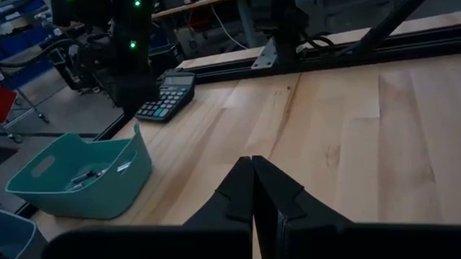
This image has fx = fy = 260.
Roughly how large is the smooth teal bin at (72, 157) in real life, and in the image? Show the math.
Real size ≈ 24.1 cm
Edges: (5, 187), (151, 167)
Apparent size = √((151 - 5)² + (187 - 167)²) = 147 px
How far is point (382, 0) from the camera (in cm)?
256.2
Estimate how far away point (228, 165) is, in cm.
39.0
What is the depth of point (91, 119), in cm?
309.7
